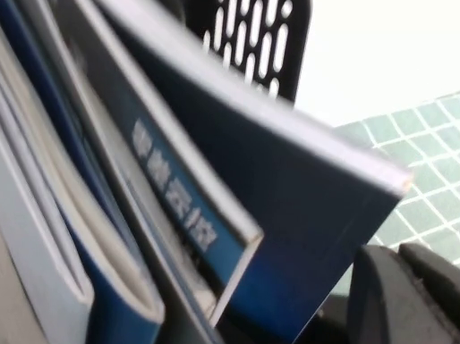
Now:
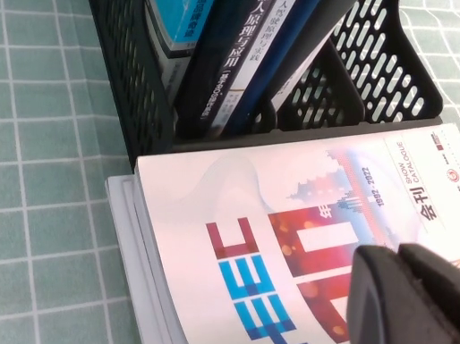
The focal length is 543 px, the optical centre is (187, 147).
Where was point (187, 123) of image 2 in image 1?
out of view
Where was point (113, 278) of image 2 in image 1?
out of view
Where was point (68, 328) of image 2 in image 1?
out of view
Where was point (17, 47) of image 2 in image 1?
out of view
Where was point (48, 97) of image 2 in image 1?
out of view
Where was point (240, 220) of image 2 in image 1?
out of view
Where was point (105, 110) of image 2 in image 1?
out of view
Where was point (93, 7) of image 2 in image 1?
out of view
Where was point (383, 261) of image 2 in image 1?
on the gripper
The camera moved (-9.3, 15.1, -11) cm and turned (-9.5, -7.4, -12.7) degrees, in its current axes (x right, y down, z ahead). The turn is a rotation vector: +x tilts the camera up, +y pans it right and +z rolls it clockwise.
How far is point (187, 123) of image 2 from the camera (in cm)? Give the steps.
In image 1: out of view, so can't triangulate
Estimated depth ≈ 44.7 cm
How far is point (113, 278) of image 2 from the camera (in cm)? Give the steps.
In image 1: out of view, so can't triangulate
Estimated depth ≈ 41.9 cm
